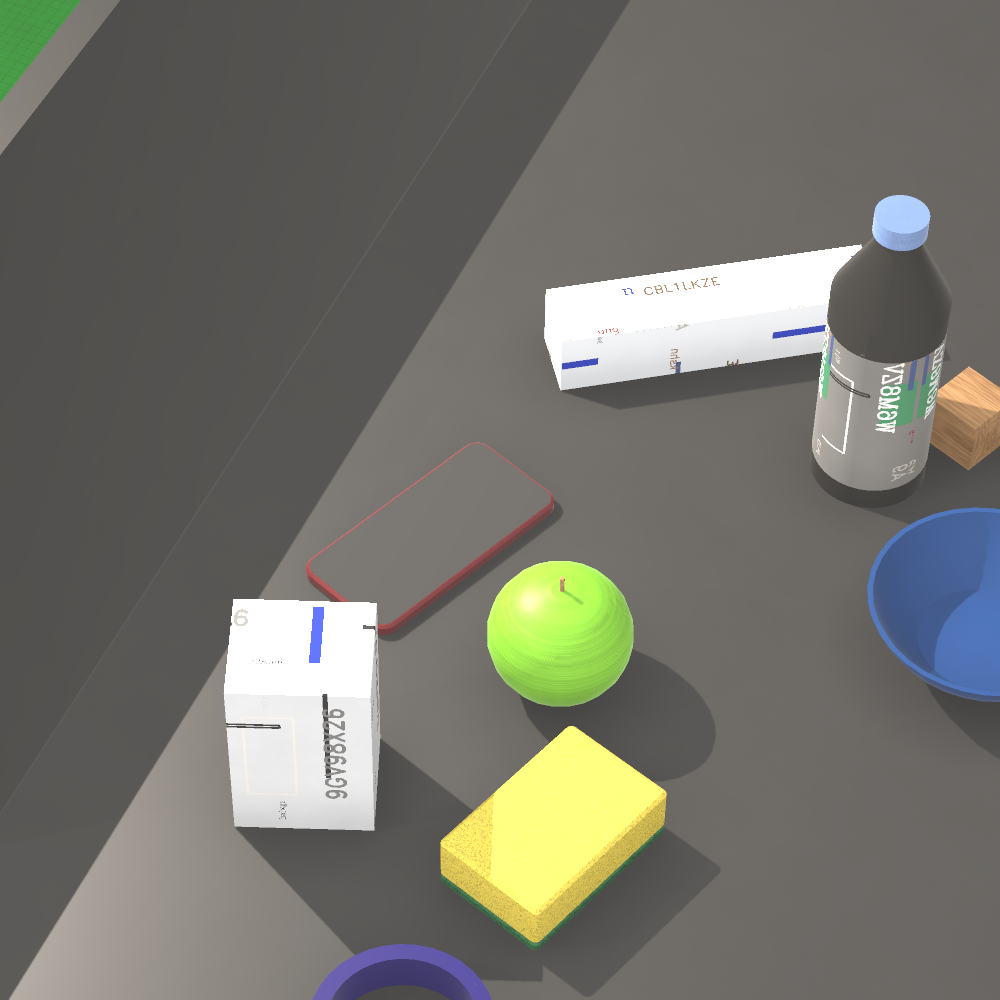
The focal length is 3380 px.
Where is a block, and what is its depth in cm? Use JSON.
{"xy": [967, 418], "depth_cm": 194.3}
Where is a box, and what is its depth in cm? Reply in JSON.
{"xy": [303, 714], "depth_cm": 171.4}
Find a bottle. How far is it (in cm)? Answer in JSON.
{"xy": [881, 362], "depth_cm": 185.3}
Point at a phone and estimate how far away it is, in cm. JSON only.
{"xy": [431, 536], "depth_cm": 191.4}
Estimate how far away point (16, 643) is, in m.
2.03
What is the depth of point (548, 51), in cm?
220.2
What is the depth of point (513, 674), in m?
1.81
